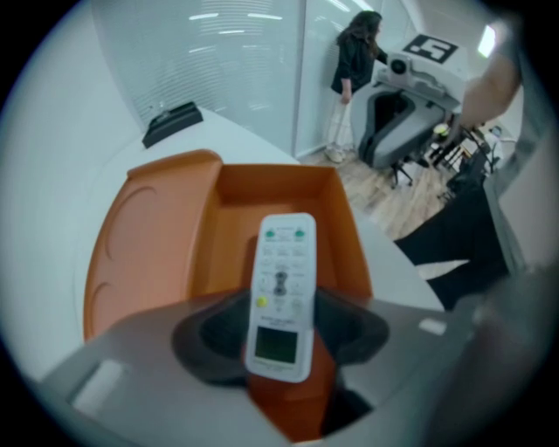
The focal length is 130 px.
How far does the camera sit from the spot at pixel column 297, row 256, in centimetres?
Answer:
Maybe 9.7 centimetres.
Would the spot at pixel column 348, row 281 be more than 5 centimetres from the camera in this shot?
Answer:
Yes.
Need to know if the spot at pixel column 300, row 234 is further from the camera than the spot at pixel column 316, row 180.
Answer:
No.
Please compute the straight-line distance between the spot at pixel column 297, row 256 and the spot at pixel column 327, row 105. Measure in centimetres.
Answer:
My estimate is 156.1 centimetres.
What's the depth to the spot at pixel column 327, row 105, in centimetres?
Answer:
Estimated at 99.1 centimetres.
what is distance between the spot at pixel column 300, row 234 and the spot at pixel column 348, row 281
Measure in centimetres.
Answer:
Roughly 6.1 centimetres.
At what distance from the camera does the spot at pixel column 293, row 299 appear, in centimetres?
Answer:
Somewhere near 8.5 centimetres.
